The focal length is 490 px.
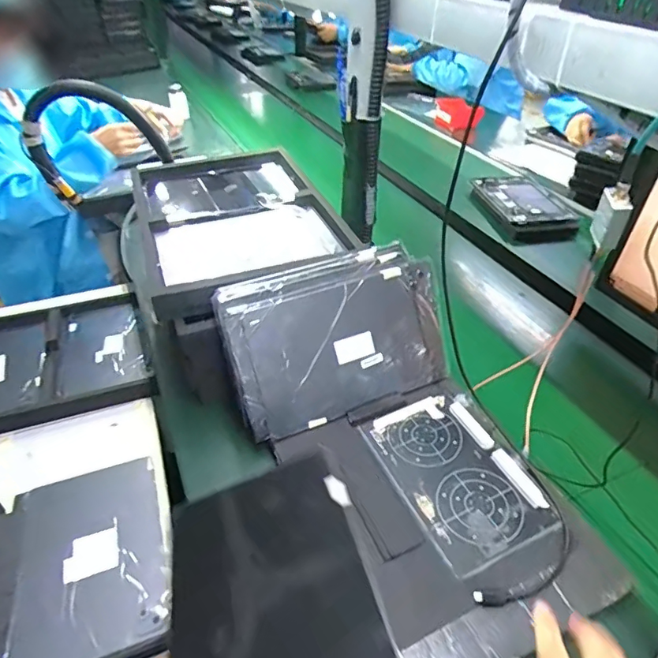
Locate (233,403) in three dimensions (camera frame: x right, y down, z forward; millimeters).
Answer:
(-123, 96, 626)

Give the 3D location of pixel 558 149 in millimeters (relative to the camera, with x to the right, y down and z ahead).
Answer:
(673, -525, 1423)

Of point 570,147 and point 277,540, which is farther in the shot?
point 570,147

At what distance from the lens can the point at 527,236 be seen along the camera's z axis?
1.042 meters

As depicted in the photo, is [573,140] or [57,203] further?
[573,140]

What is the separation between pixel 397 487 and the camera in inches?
21.57

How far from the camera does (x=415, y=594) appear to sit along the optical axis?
46.1cm

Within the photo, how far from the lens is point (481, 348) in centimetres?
74.7

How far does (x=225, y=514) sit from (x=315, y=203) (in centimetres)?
50.4

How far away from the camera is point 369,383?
63.3 cm

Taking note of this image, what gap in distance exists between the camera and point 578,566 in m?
0.476

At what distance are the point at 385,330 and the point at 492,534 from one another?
0.861 feet

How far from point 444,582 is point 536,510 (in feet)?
0.430

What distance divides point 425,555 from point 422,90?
1812mm

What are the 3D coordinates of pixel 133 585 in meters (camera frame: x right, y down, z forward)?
(-0.229, 0.301, 0.570)

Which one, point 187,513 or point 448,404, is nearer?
point 187,513

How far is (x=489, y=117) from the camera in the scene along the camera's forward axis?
199.2cm

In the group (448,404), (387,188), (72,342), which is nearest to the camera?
(448,404)

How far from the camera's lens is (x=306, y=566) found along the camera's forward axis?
39.0 centimetres

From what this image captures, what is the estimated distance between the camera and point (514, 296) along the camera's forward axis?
88.9 cm

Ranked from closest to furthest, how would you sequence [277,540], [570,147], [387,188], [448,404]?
[277,540] → [448,404] → [387,188] → [570,147]

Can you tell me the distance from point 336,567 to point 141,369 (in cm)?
61.0

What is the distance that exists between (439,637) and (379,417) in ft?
0.824
